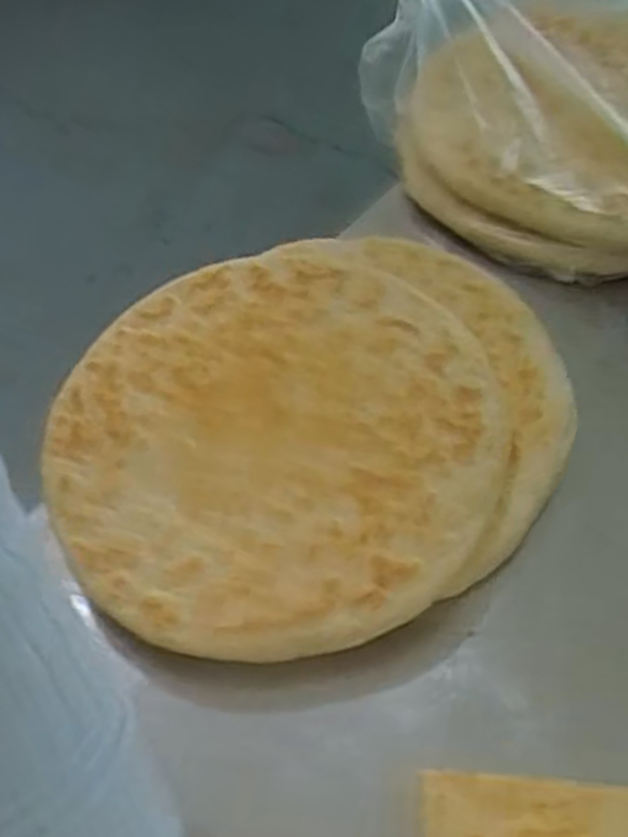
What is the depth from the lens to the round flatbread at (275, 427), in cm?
52.0
